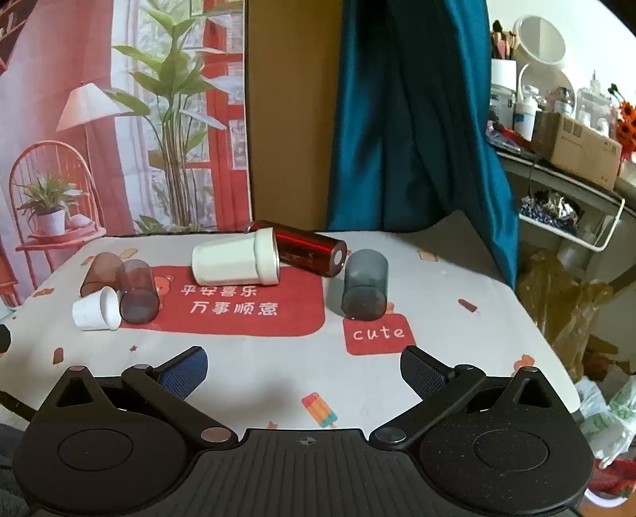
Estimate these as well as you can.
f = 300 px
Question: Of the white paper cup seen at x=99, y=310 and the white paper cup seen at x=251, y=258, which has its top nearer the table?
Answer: the white paper cup seen at x=99, y=310

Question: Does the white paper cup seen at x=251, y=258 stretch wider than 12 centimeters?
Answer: no

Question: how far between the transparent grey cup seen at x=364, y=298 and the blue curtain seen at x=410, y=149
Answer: 32.6 centimeters

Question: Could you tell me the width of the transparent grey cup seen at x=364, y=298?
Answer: 5.9 centimeters

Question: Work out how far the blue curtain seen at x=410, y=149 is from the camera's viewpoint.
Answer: 51.0 centimeters

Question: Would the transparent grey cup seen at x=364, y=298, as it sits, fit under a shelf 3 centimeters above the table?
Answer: no

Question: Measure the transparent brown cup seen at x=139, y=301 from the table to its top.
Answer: 6.5 centimeters

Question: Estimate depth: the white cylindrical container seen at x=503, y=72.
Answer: 52.9 centimeters

